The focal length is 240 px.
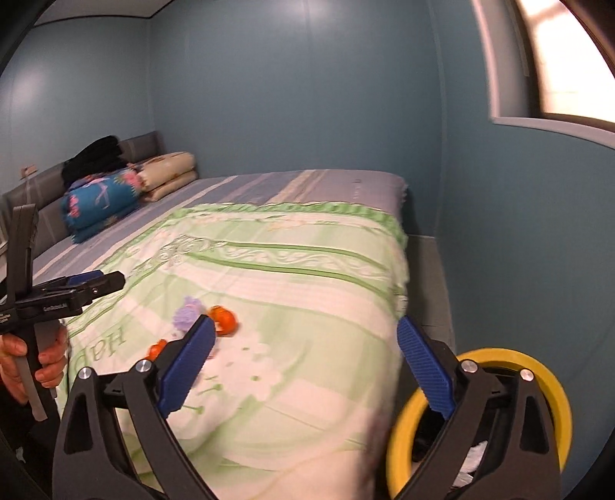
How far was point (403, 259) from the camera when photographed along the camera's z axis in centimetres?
60.6

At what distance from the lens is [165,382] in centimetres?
6.2

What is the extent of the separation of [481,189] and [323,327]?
2.667 feet

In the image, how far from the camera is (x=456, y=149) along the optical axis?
100.2 cm

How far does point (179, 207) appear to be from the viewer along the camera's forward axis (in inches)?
50.11

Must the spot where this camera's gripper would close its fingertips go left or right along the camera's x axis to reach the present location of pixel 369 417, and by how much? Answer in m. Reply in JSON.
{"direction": "right", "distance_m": 0.078}

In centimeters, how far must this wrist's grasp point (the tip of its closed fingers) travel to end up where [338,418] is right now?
19.8

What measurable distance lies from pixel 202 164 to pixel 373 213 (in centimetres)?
182.0

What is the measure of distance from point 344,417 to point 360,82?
1.667m

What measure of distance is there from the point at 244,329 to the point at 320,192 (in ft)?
2.803

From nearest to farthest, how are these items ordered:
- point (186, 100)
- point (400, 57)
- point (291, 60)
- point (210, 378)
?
point (210, 378)
point (400, 57)
point (291, 60)
point (186, 100)

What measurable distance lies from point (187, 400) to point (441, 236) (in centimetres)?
157.4

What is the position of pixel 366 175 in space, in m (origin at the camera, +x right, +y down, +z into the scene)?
(0.364, -0.461, 1.380)

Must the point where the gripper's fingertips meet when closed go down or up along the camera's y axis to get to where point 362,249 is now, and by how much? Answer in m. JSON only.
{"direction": "up", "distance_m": 0.038}

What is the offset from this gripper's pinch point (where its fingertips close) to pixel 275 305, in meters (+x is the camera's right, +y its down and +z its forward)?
(-0.060, 0.062, 0.282)

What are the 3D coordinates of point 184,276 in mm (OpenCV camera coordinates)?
(-315, 67, 543)

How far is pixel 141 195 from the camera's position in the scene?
1.450 meters

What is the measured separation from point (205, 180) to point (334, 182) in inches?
49.28

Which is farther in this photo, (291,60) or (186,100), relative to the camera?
(186,100)

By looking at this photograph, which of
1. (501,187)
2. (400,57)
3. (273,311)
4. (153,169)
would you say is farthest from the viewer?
(153,169)

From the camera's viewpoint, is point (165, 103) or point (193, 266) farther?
point (165, 103)

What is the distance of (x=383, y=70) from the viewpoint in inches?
44.78

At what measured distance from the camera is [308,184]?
127.3 centimetres

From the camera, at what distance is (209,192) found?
144.5 cm

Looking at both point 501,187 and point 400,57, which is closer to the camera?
point 501,187

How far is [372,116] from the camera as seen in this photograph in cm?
133.3

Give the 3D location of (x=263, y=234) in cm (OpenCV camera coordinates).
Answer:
(-12.7, -4.4, 66.8)
